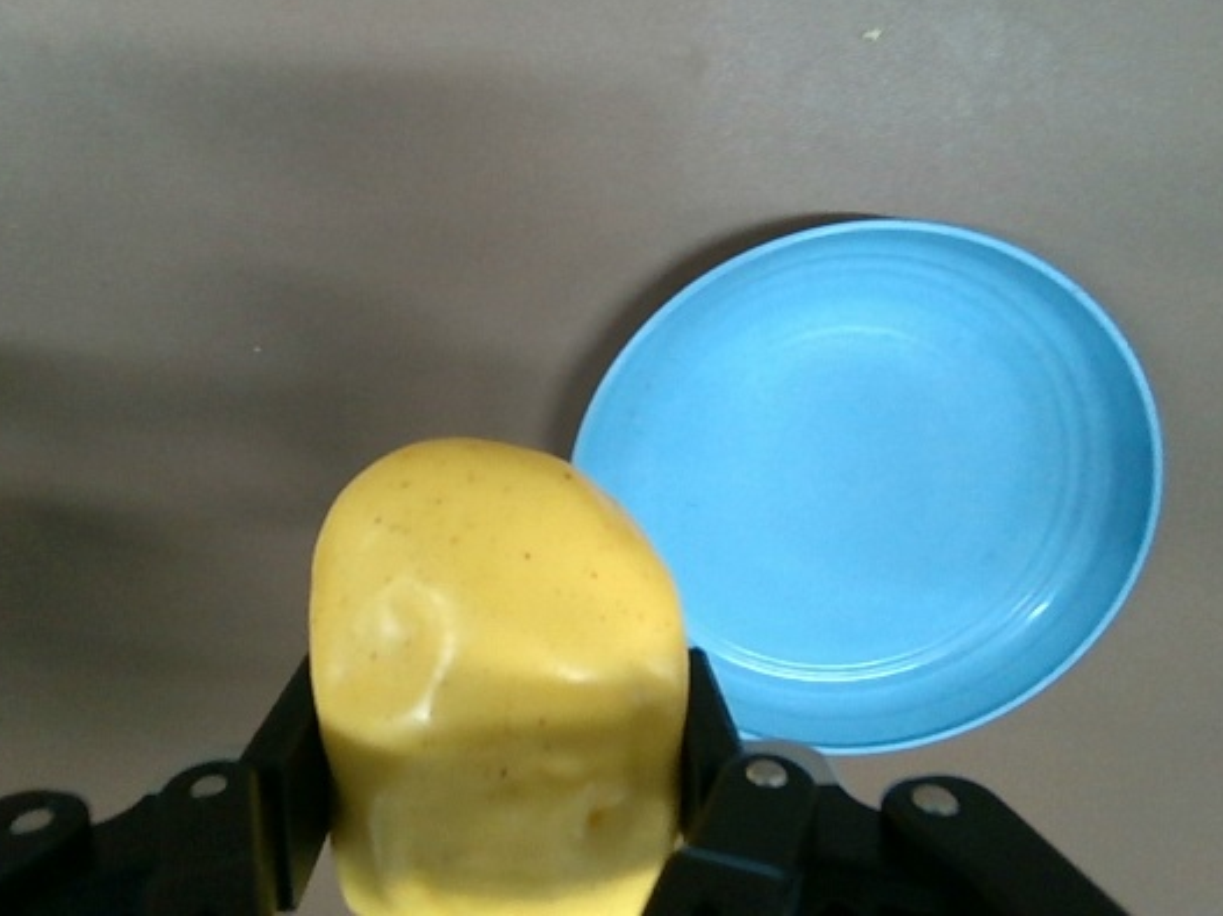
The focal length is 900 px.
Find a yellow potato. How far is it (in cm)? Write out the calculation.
Location: (501, 659)
Endpoints: (312, 677), (687, 677)
Span in the image = 687 − 312 = 375 px
True span ≈ 5.5 cm
Distance from the camera = focal length × true span / span in the image = 900 × 5.5 / 375 = 13.2 cm
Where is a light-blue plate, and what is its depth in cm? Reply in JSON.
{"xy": [877, 438], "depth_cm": 31.3}
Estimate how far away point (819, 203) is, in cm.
29.5
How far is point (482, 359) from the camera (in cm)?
31.4
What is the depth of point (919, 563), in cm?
32.4
